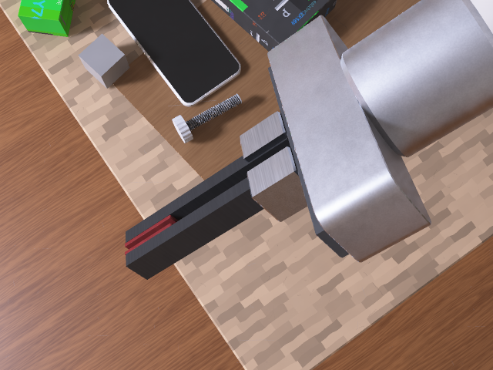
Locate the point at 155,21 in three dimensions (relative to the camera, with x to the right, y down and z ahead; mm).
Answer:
(-100, -181, 724)

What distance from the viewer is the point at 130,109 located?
711 millimetres

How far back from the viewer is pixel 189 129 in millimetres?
689

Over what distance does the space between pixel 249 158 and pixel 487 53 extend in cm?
13.0

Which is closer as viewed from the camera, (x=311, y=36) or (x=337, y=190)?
(x=337, y=190)

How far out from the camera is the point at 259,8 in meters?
0.697

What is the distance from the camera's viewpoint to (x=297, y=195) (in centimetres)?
33.2

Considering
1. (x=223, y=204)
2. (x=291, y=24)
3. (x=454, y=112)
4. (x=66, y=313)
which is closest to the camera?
(x=454, y=112)

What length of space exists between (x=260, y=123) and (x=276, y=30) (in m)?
0.359

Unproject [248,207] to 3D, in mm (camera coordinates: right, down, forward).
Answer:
(1, 12, 350)

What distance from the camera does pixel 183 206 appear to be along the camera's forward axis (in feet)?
1.205

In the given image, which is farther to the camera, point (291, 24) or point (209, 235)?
point (291, 24)

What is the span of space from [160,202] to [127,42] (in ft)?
0.608

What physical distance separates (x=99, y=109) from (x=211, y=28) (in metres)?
0.151

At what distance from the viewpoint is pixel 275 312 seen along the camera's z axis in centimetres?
66.4

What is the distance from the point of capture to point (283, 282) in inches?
26.44

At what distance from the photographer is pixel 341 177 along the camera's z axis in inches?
11.26
